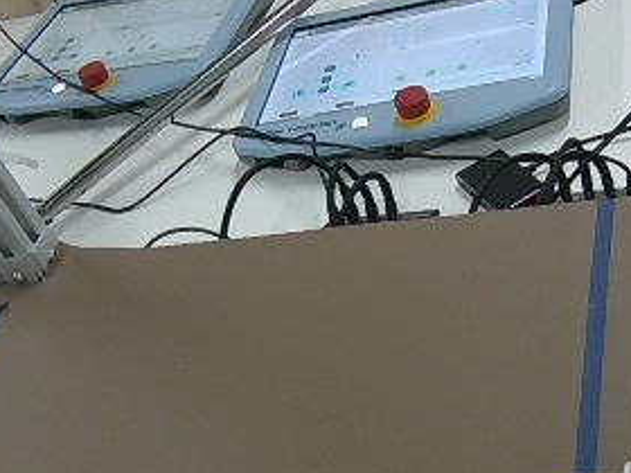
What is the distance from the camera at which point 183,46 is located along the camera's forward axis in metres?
1.098

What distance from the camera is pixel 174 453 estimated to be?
22.23 inches

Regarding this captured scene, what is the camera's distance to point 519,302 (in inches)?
21.79

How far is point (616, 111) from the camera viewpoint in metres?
0.817

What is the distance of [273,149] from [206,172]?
89mm

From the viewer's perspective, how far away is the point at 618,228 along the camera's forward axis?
0.568 meters

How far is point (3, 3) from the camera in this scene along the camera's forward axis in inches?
54.05

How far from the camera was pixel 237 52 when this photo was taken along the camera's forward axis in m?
1.005

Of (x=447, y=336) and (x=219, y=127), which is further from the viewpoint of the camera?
(x=219, y=127)

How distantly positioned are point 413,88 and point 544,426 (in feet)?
1.362

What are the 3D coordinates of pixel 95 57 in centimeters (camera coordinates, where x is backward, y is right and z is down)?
(-115.1, -23.2, -19.2)

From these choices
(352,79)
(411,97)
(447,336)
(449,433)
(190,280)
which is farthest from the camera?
(352,79)

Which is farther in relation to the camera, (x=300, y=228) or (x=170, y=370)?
(x=300, y=228)

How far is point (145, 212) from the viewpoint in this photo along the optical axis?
944 mm

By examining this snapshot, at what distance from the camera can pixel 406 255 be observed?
2.015 ft

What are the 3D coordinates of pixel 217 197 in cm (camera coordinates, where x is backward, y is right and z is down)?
(-92.2, -8.4, -3.4)

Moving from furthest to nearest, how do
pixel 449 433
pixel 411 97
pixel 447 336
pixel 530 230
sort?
pixel 411 97 → pixel 530 230 → pixel 447 336 → pixel 449 433

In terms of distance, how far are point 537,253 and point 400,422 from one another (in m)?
0.128

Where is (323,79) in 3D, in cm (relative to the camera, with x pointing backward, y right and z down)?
(-95.2, 0.8, -14.2)

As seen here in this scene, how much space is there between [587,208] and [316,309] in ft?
0.549

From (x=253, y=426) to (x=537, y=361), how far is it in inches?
6.05

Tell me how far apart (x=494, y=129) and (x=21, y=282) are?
37.2 centimetres

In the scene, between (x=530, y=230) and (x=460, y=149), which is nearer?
(x=530, y=230)
